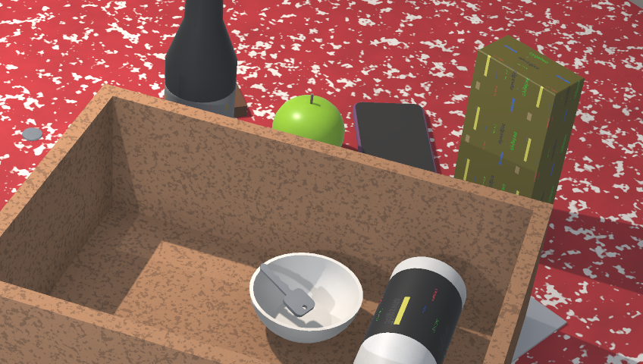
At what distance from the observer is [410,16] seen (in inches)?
60.53

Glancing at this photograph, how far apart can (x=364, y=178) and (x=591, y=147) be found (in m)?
0.337

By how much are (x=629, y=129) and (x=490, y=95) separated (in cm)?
27.8

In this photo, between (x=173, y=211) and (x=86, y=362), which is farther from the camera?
(x=173, y=211)

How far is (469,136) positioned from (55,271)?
368 mm

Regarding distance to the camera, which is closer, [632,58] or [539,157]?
[539,157]

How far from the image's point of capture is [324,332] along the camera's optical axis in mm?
1095

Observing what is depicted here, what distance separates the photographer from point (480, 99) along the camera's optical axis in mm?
1197

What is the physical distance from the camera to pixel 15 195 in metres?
1.055

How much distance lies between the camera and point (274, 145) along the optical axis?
1.142m

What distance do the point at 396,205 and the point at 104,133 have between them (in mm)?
247

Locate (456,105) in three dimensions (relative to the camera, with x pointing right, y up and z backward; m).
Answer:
(0.135, 0.077, -1.414)

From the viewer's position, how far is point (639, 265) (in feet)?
4.093

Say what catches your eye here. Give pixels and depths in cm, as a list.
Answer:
- bowl (319, 284): 116.3 cm
- key (290, 296): 112.7 cm

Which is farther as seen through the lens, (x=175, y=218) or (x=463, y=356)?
(x=175, y=218)

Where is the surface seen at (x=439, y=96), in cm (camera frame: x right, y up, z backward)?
(11.8, 8.5, -142.3)

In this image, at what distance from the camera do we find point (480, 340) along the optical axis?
1149 mm

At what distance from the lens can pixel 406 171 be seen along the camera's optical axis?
112.2 centimetres
